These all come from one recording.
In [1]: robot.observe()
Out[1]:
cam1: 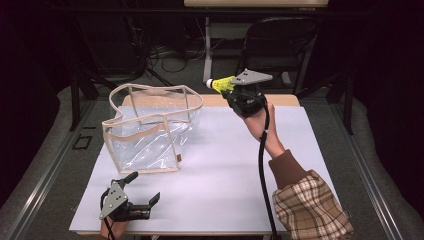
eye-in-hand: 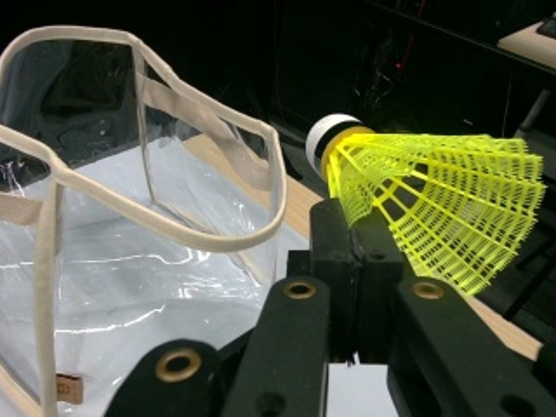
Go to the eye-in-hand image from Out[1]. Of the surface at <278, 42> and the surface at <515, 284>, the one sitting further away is the surface at <278, 42>.
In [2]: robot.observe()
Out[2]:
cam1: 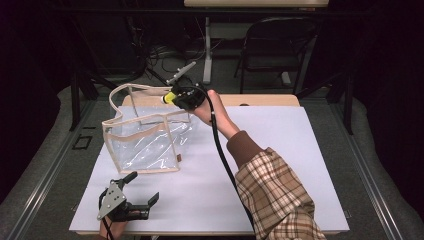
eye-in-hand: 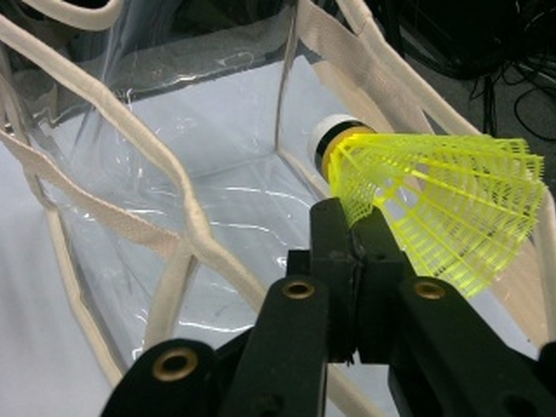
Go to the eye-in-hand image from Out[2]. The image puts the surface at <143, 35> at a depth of 0.262 m.
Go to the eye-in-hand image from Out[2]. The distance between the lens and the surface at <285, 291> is 0.073 m.
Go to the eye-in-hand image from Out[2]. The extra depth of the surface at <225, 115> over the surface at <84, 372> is 0.129 m.
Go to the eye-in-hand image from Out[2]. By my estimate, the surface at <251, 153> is 0.392 m from the camera.
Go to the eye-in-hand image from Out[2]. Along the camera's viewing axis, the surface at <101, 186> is 0.352 m out.
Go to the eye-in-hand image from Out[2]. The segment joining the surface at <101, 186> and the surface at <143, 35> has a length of 0.148 m.
